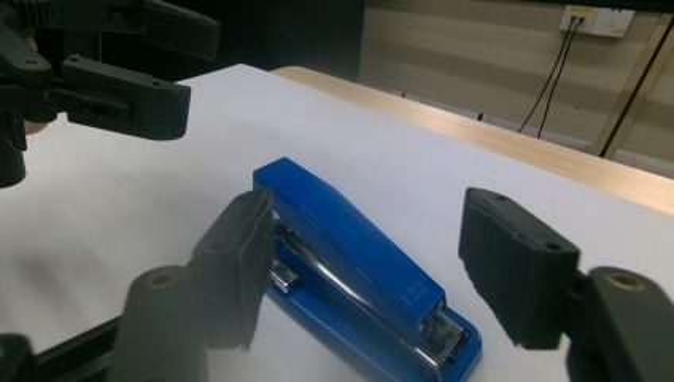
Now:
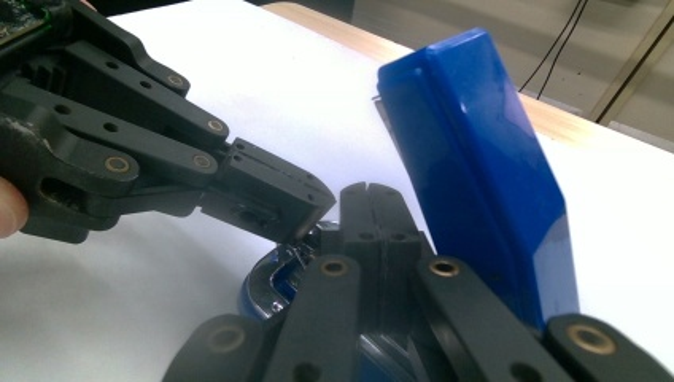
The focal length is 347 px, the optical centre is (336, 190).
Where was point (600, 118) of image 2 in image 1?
[605, 148]
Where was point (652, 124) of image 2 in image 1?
[659, 150]
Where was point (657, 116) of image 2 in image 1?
[662, 142]
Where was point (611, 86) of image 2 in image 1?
[610, 117]
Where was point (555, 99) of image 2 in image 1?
[558, 133]
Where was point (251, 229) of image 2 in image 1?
moved
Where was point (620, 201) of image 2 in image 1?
[542, 193]
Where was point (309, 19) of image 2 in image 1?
[308, 79]
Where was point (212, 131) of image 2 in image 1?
moved
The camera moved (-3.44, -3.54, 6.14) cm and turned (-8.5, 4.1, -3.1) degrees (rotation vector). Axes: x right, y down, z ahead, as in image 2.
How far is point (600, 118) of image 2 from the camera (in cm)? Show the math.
Same point in image 1: (605, 148)
Lens distortion: small
Corrected for the turn = (605, 148) rotated by (8.5, -4.1, 3.1) degrees = (577, 112)
Parallax in x = 577 − 600 = -23 px
Pixels from centre = 577 − 336 = 241 px
Depth = (focal length × move right − pixels from centre × move ahead) / parallax = (347 × (-3.44) − 241 × 6.14) / (-23) = (-1193.68 − 1479.74) / (-23) = -2673.42 / (-23) = 116.2 cm
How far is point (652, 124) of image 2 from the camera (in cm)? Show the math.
Same point in image 1: (659, 150)
Lens distortion: small
Corrected for the turn = (659, 150) rotated by (8.5, -4.1, 3.1) degrees = (625, 117)
Parallax in x = 625 − 652 = -27 px
Pixels from centre = 625 − 336 = 289 px
Depth = (focal length × move right − pixels from centre × move ahead) / parallax = (347 × (-3.44) − 289 × 6.14) / (-27) = (-1193.68 − 1774.46) / (-27) = -2968.14 / (-27) = 109.9 cm
